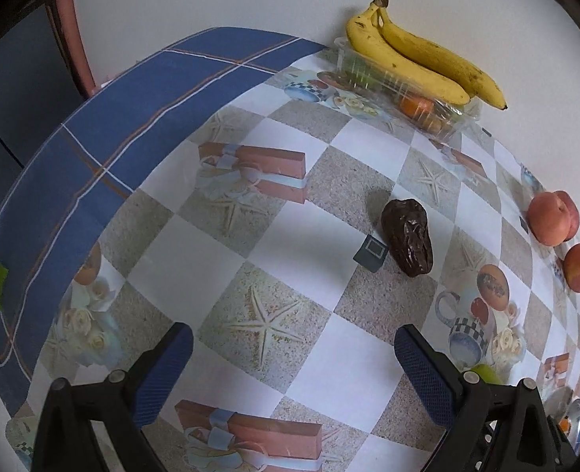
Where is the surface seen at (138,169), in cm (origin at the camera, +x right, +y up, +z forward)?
(-13.8, 6.3, 18.6)

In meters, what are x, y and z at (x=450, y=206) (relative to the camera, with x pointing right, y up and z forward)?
(0.152, 0.031, 0.194)

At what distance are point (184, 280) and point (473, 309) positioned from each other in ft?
0.755

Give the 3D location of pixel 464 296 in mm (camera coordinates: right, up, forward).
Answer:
(146, -48, 161)

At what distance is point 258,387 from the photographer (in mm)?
127

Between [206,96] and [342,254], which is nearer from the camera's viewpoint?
[342,254]

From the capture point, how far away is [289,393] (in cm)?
12.7

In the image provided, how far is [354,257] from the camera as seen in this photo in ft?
0.548

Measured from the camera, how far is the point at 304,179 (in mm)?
189

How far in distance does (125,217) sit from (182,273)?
7.4 cm

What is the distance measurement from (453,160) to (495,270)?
0.131 m

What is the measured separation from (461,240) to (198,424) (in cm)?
25.4

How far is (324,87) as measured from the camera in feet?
0.840

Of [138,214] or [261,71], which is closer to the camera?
[138,214]

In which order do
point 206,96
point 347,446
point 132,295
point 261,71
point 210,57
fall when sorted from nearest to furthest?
1. point 347,446
2. point 132,295
3. point 206,96
4. point 261,71
5. point 210,57

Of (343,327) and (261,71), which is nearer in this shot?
(343,327)

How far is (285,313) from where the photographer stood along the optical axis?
0.148 m

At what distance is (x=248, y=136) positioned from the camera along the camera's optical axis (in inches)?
8.09

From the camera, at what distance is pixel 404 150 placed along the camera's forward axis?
217 millimetres

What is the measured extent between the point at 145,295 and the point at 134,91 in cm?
29.2

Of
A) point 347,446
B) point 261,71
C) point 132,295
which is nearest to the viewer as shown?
point 347,446

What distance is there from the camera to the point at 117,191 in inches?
6.88

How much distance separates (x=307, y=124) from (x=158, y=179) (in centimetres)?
14.6
